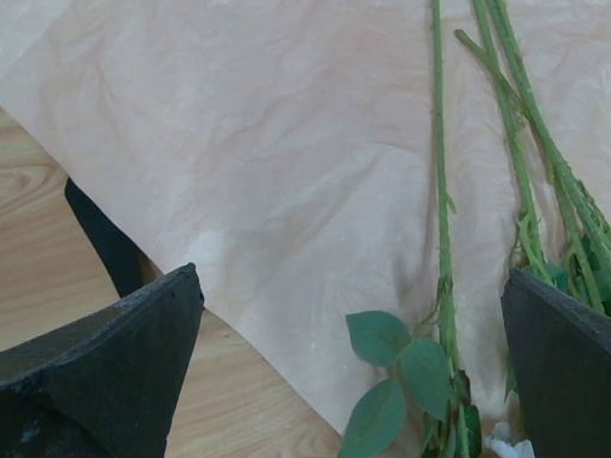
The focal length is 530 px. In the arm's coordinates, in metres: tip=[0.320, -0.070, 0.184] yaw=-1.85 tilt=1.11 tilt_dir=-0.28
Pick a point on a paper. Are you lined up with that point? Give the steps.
Paper: pixel (198, 54)
Where the gripper would land if lowered straight down: (351, 306)
Error right in the image ~ -0.098 m
Error up in the image ~ 0.155 m
Image right, in the arm's axes = (cos(yaw), sin(yaw)) = (cos(-1.85), sin(-1.85)) = (-0.276, -0.961)
Image up, in the arm's axes = (-sin(yaw), cos(yaw)) = (0.961, -0.276)
Move = error right * image right + error up * image up = -0.098 * (-0.276, -0.961) + 0.155 * (0.961, -0.276) = (0.176, 0.051) m
New position = tip + move = (0.320, -0.070) + (0.176, 0.051) = (0.496, -0.019) m
Distance to move = sqrt(0.176**2 + 0.051**2) = 0.183 m
Lined up (within 0.02 m)? 0.183 >= 0.02, so no
